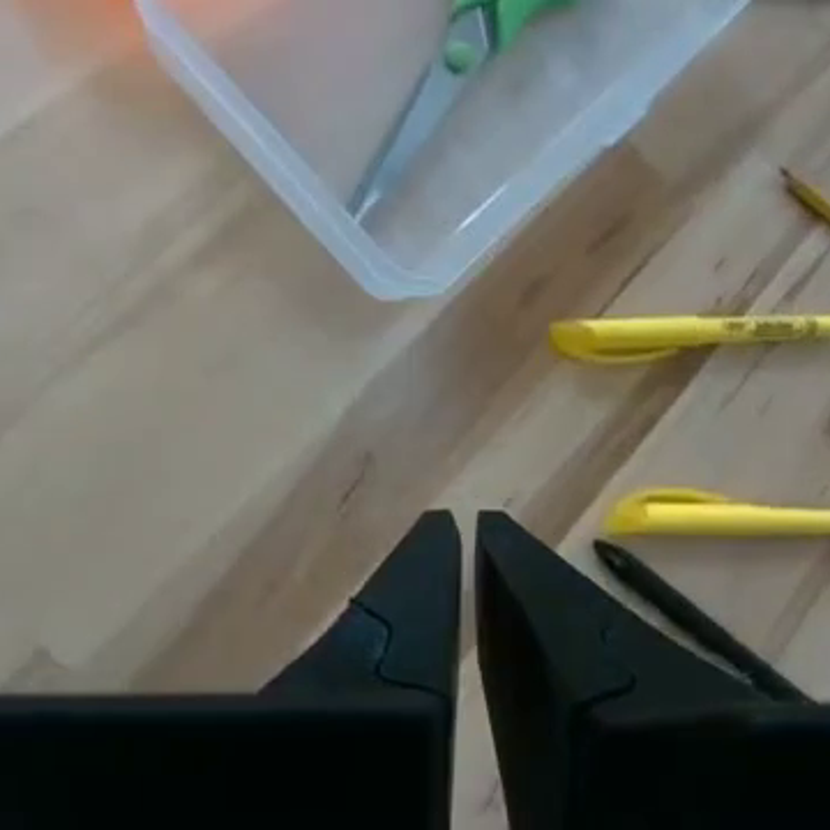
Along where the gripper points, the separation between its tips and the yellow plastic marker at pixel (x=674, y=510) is 14.7 cm.
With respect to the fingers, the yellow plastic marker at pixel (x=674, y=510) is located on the right.
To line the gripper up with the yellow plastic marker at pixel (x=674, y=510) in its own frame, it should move 8.7 cm right and 6.7 cm down.
